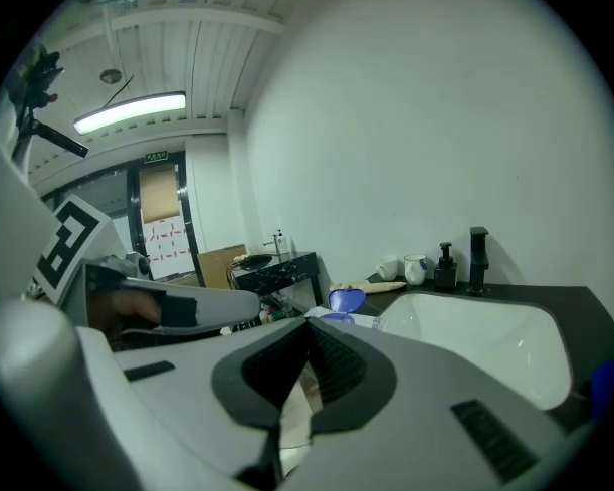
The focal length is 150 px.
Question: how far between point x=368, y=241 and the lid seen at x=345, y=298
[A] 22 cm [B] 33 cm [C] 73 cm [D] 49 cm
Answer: B

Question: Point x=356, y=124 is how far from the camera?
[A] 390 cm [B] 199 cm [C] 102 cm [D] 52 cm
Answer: D

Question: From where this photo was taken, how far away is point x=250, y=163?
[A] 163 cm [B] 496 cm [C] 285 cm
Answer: A

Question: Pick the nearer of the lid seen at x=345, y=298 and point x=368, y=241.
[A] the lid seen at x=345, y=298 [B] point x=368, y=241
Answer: A

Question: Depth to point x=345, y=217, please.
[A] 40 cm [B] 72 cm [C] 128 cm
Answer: B

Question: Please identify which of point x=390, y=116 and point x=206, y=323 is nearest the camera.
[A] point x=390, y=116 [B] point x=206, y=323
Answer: B

